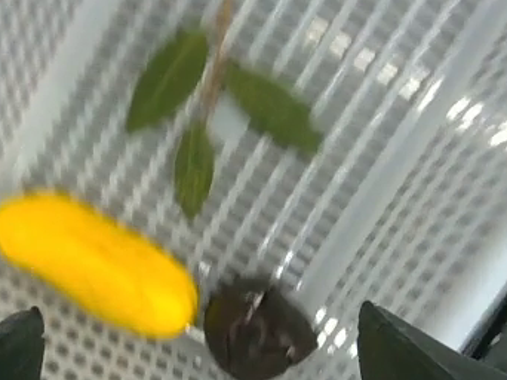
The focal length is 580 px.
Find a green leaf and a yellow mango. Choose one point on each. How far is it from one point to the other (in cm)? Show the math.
Green leaf: pixel (172, 73), depth ~ 32.2 cm
Yellow mango: pixel (51, 235), depth ~ 29.9 cm
Offset in the image plane ~ 10.9 cm
Depth offset = 32.2 - 29.9 = 2.3 cm
Distance = sqrt(offset in the image plane**2 + depth offset**2) = sqrt(10.9**2 + 2.3**2) = 11.1 cm
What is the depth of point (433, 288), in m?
0.267
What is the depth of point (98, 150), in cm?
33.5
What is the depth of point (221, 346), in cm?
31.1
